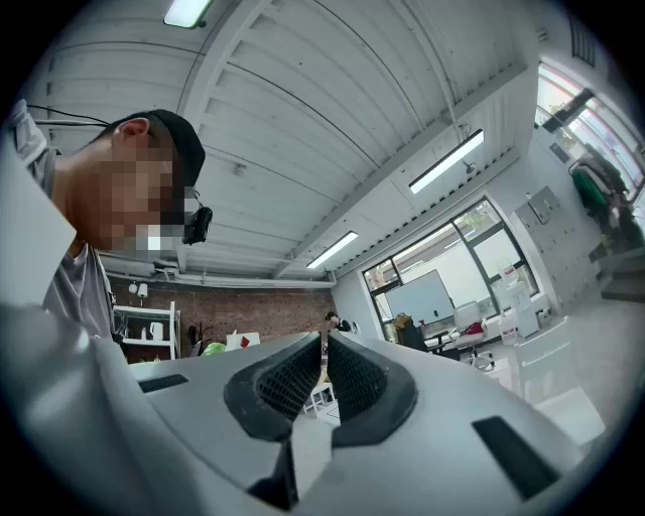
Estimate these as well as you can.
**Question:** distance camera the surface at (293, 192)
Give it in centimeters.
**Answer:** Around 175.8cm.

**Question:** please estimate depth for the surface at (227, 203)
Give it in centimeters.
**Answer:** Roughly 159.0cm from the viewpoint.

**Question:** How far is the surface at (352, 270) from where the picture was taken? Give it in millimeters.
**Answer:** 4243mm.

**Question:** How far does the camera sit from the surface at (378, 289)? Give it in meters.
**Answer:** Looks like 3.838m.

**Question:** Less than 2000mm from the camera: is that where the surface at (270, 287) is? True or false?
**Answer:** false

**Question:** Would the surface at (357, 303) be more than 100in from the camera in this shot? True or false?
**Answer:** true

